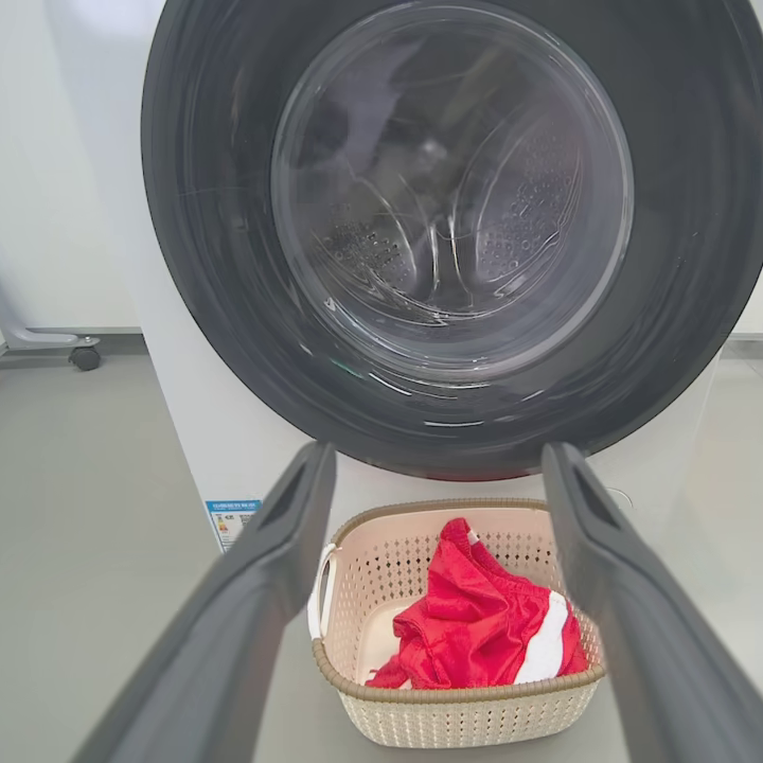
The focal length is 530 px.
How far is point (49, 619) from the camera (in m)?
0.615
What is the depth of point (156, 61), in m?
0.373
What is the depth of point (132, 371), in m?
1.128
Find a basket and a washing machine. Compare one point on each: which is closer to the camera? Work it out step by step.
Basket: pixel (376, 557), depth ≈ 59.5 cm
Washing machine: pixel (437, 189), depth ≈ 47.9 cm
Comparison: 47.9 < 59.5
Closer: washing machine
